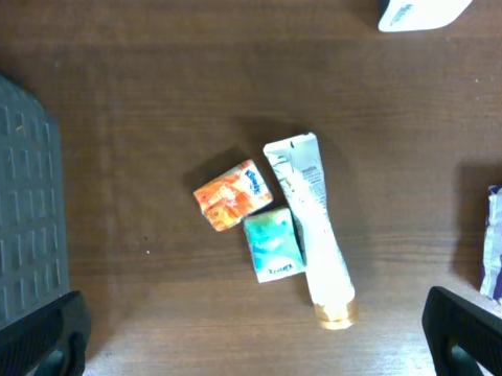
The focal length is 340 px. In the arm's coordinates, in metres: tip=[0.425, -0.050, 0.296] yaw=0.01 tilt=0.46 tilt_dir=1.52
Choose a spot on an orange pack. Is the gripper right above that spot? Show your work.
Orange pack: at (235, 193)
Where the gripper would land: (249, 219)
Error right in the picture ≈ -0.016 m
Error up in the picture ≈ 0.028 m
Picture right, in the arm's axes = (cos(yaw), sin(yaw)) = (cos(0.01), sin(0.01)) = (1.000, 0.010)
Picture up, in the arm's axes = (-sin(yaw), cos(yaw)) = (-0.010, 1.000)
Move = error right * picture right + error up * picture up = -0.016 * (1.000, 0.010) + 0.028 * (-0.010, 1.000) = (-0.016, 0.028) m
New position = tip + move = (0.425, -0.050) + (-0.016, 0.028) = (0.409, -0.022) m
Length of the move = sqrt((-0.016)^2 + 0.028^2) = 0.032 m
Lined up (within 0.02 m)? 0.032 >= 0.02, so no
